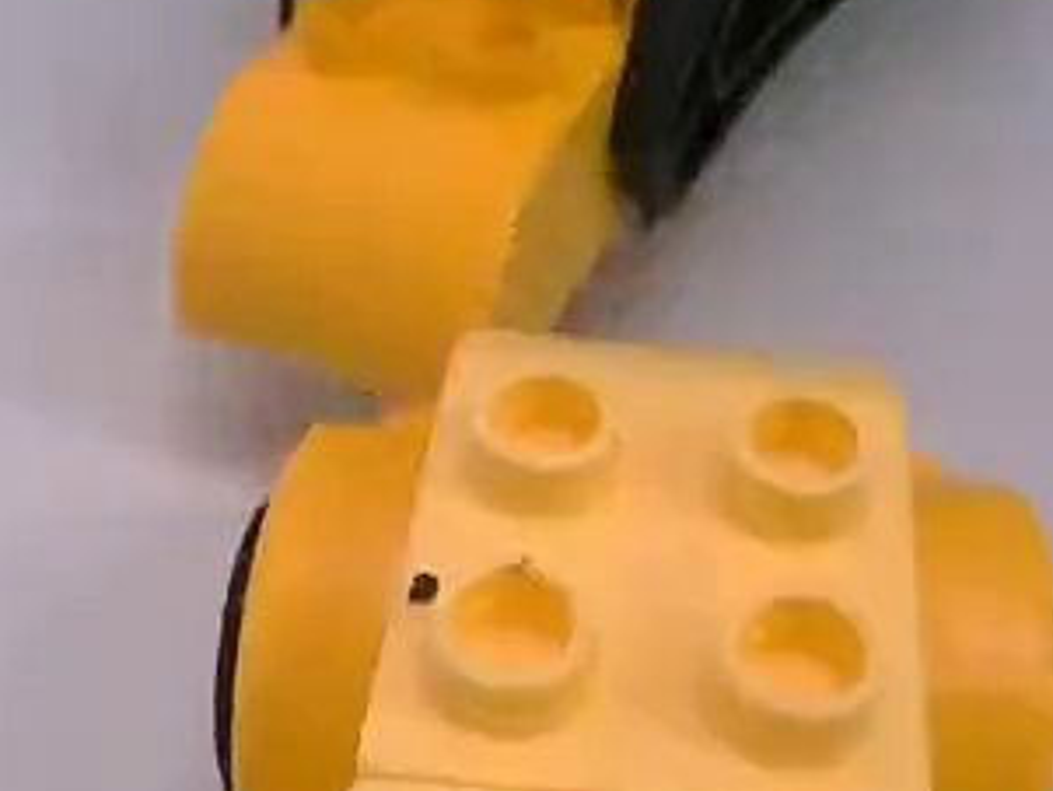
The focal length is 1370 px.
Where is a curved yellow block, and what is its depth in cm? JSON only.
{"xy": [397, 176], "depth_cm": 11.9}
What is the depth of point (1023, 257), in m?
0.167
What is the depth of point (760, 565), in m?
0.083
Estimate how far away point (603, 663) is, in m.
0.079
